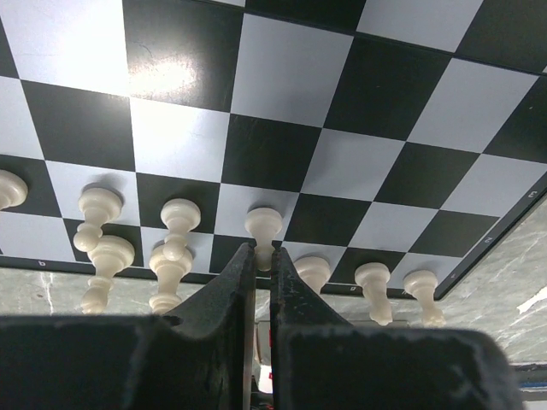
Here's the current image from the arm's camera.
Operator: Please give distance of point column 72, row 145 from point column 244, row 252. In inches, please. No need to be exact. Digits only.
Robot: 3
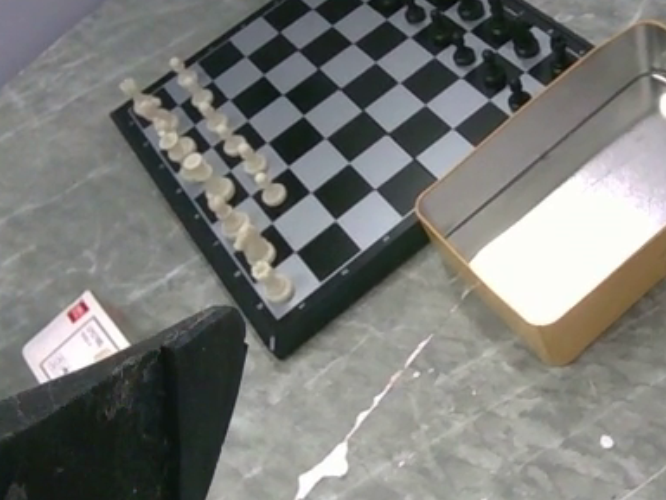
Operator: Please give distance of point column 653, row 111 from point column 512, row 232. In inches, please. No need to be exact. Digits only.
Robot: 5
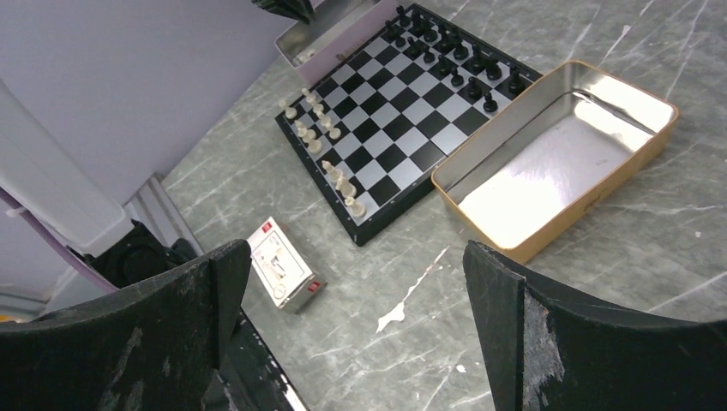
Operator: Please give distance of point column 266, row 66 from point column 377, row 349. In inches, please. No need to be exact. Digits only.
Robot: 23
